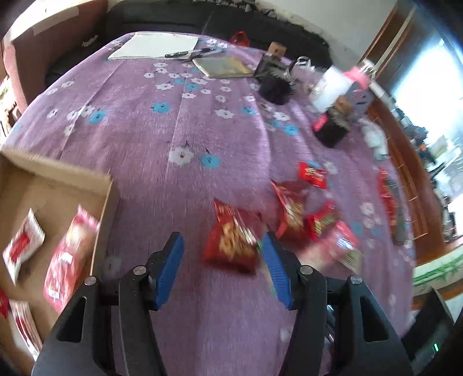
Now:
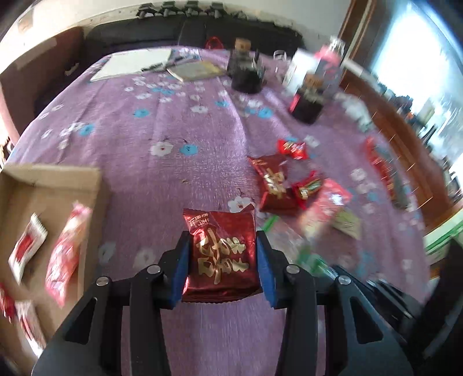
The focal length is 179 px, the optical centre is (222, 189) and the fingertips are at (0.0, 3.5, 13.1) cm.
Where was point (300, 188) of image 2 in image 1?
[315, 220]
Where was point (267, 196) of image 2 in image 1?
[284, 227]
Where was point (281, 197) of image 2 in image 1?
[297, 230]
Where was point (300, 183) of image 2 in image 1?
[315, 214]
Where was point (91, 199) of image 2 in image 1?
[99, 205]
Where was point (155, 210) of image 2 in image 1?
[169, 226]
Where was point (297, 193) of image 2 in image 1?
[311, 225]
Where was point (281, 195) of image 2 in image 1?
[298, 228]
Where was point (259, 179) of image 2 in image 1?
[279, 206]
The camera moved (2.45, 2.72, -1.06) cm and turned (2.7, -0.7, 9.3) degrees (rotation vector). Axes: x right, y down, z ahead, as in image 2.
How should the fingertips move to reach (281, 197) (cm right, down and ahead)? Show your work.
Match in image 1: (297, 230)
Lens distortion: small
With the camera's turn undone = (297, 230) rotated by (-2.7, 0.7, -9.3) degrees = (307, 226)
Disparity in y = 226 - 197 = 29 px
Pixels from centre = 226 - 189 = 37 px
Depth = (focal length * move down - pixels from centre * move ahead) / disparity = (179 * 2.72 - 37 * (-1.06)) / 29 = (486.88 - (-39.22)) / 29 = 526.1 / 29 = 18.1 cm
Right of the camera ≈ 6.1 cm
Down from the camera ≈ 0.9 cm
Offset = (right, down, depth) - fingertips = (6.1, 0.9, 18.1) - (0.0, 3.5, 13.1) = (6.1, -2.6, 5.0) cm
Would the fingertips close on that exact spot? no
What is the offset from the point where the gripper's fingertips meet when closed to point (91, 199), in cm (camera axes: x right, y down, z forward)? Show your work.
Match in image 1: (99, 205)
Lens distortion: too large to triangulate
Depth by eye ≈ 11.4 cm
Right of the camera ≈ -10.4 cm
Down from the camera ≈ 0.8 cm
Offset = (right, down, depth) - fingertips = (-10.4, 0.8, 11.4) - (0.0, 3.5, 13.1) = (-10.4, -2.7, -1.7) cm
Would the fingertips close on that exact spot? no
